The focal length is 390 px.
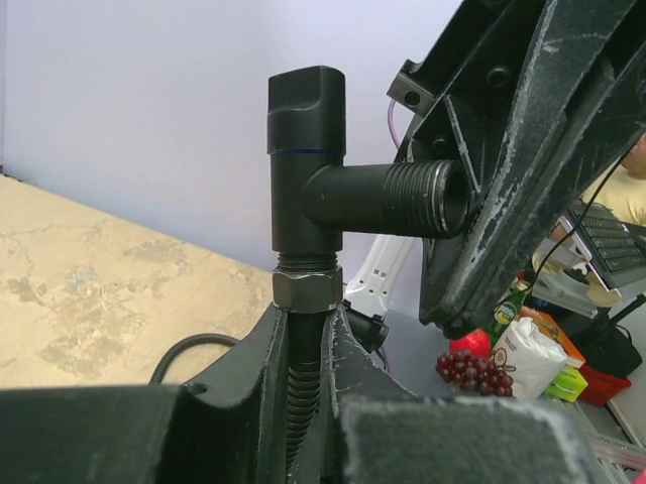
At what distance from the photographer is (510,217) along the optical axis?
3.84 inches

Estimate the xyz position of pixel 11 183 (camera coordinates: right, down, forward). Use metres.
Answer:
(-0.641, -0.126, 0.785)

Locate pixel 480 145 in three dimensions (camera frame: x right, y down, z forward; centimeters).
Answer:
(4.8, -3.2, 12.4)

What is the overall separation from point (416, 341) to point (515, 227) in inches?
29.65

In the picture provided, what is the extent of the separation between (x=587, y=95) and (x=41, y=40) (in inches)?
38.20

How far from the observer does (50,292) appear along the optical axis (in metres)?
0.573

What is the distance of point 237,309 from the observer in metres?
0.703

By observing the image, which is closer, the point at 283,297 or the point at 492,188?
the point at 492,188

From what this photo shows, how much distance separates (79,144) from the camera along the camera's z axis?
0.827 metres

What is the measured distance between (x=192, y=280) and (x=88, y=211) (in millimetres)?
285

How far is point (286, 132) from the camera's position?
118 millimetres

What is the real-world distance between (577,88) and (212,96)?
0.773m

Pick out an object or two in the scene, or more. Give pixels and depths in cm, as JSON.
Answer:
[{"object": "dark-brown ribbed hose", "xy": [299, 398], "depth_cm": 13.6}, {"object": "small black T-shaped fitting", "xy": [306, 151], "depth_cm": 11.9}]

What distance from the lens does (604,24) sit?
0.096 m

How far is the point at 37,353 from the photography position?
1.572ft

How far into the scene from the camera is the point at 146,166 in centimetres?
83.4

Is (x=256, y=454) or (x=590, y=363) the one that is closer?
(x=256, y=454)
